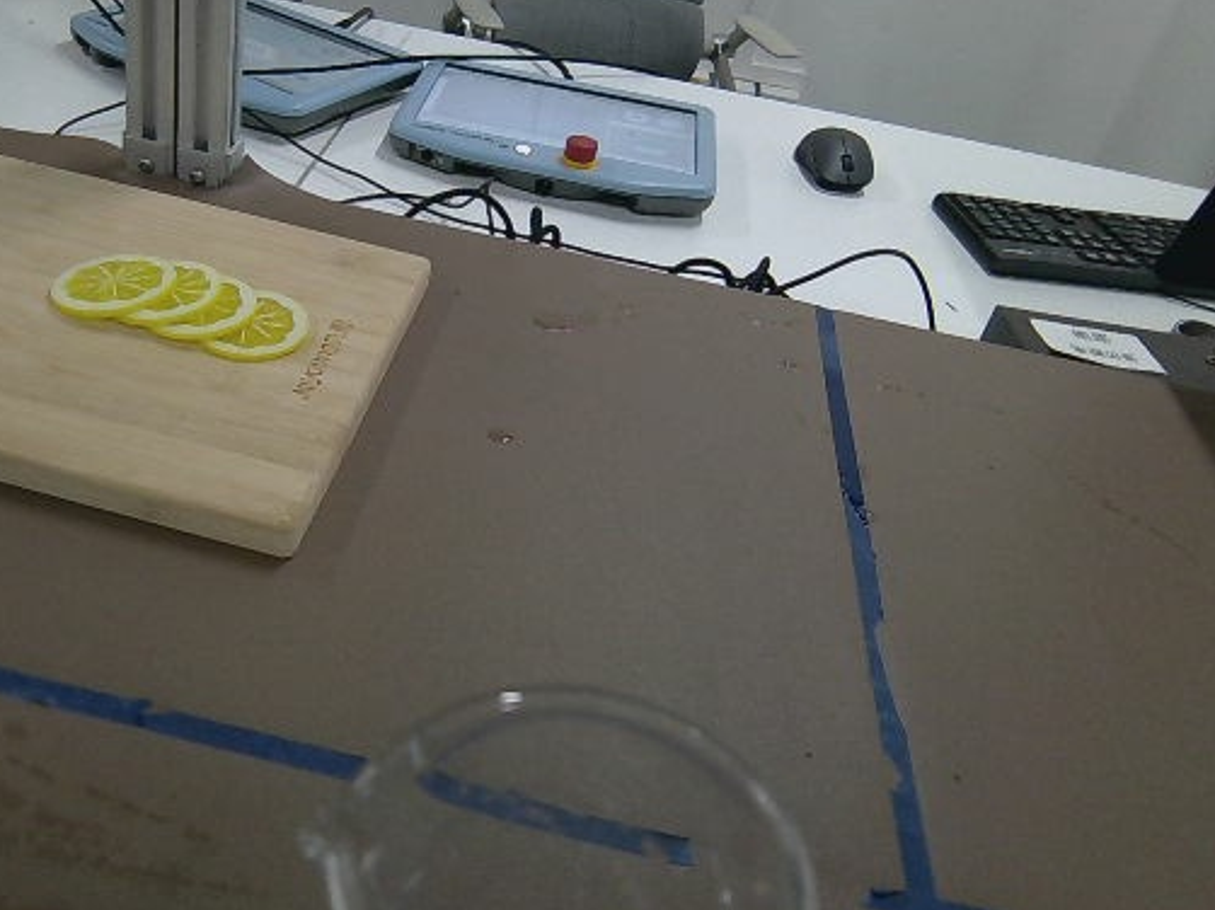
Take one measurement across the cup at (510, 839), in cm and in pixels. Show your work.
Real span ≈ 16.5 cm
Edges: (306, 839), (799, 839)
Span in the image = 799 - 306 = 493 px
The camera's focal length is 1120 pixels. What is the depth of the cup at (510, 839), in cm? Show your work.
Distance from the camera = focal length · real span / span in the image = 1120 · 16.5 / 493 = 37.5 cm
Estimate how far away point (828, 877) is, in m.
0.366
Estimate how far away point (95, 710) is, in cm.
37.6
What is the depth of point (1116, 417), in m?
0.632
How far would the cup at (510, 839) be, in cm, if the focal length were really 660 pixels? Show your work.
Distance from the camera = focal length · real span / span in the image = 660 · 16.5 / 493 = 22.1 cm
